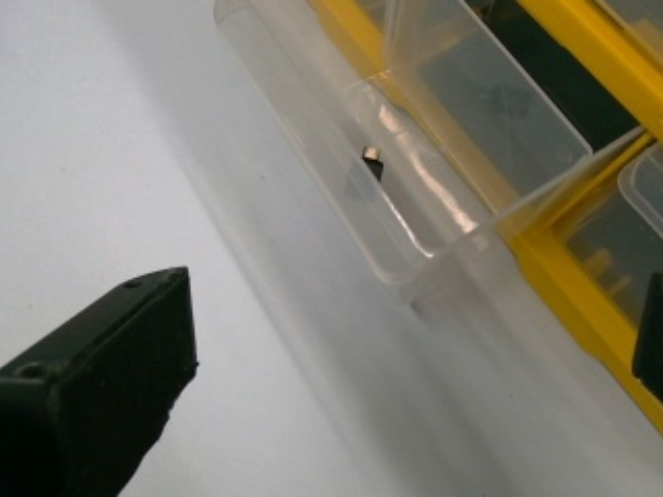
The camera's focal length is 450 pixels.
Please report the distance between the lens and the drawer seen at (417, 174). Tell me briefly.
24.7 centimetres.
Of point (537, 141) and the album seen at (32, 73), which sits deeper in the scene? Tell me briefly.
I can't tell, because I don't see any album.
